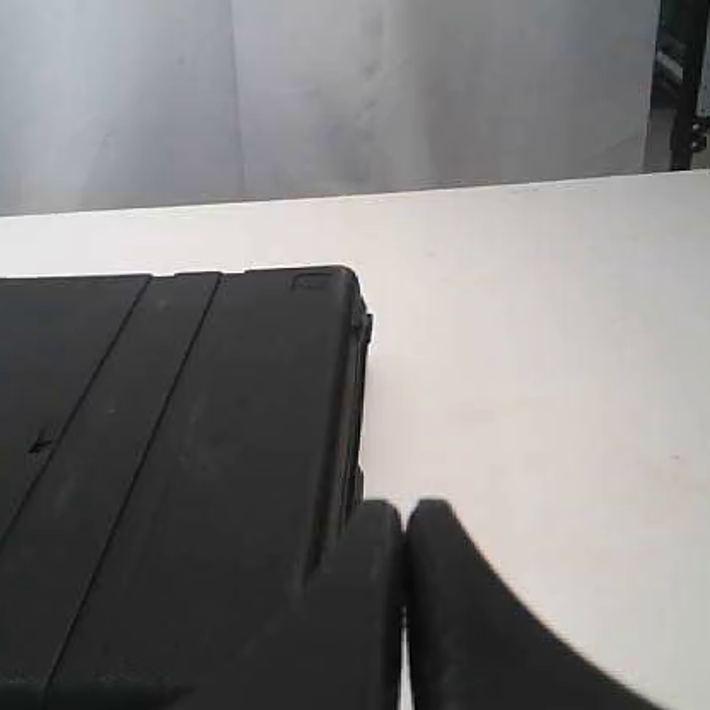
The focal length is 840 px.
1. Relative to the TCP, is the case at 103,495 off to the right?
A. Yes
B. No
B.
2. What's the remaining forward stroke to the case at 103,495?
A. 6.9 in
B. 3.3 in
A.
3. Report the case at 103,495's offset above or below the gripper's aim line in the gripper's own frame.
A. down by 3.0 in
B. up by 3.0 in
A.
